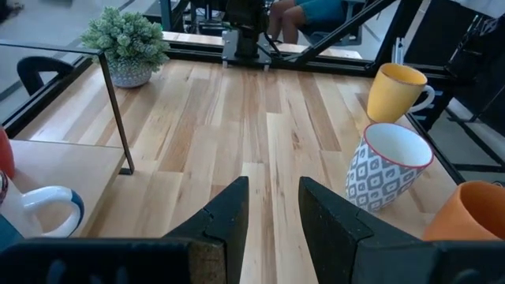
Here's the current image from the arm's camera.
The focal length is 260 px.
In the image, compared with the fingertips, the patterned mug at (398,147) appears higher.
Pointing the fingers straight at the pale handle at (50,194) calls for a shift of 16.5 cm left and 4.6 cm down.
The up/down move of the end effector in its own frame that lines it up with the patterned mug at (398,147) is 6.8 cm down.
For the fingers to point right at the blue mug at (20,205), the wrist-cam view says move down.
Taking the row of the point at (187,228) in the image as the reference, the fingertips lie above it.
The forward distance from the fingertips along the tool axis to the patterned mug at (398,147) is 23.2 cm.
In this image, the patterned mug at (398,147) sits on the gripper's right.
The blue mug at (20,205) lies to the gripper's left.
